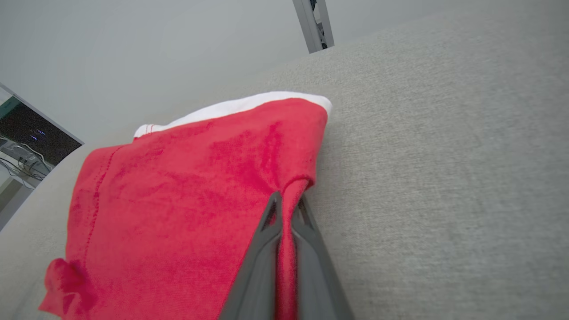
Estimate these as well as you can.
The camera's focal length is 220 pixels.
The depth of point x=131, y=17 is 51.2 centimetres.
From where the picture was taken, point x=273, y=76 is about 28.6 centimetres away.
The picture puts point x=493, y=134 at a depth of 12.5 centimetres.
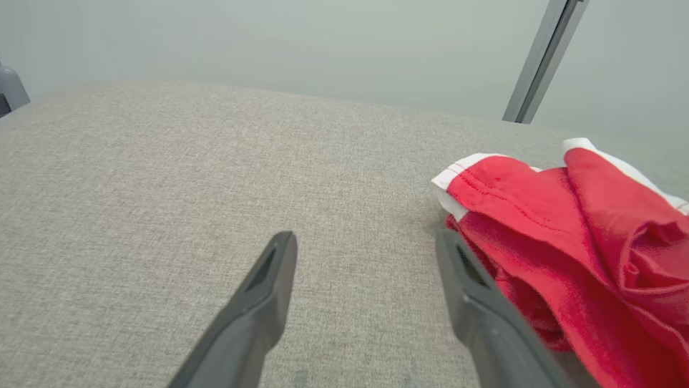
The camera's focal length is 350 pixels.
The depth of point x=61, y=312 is 17.0 centimetres.
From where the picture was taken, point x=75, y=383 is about 14.5 centimetres away.
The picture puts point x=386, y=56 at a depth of 63.1 centimetres.
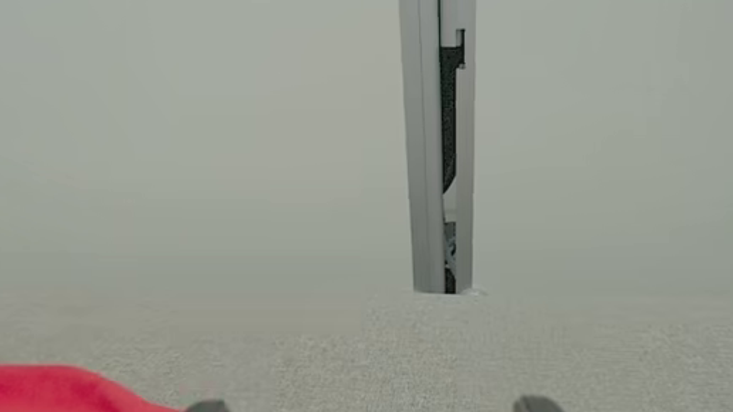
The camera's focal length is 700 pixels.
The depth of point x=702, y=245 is 71.8 centimetres.
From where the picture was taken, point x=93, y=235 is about 81.6 centimetres away.
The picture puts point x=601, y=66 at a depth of 69.1 centimetres.
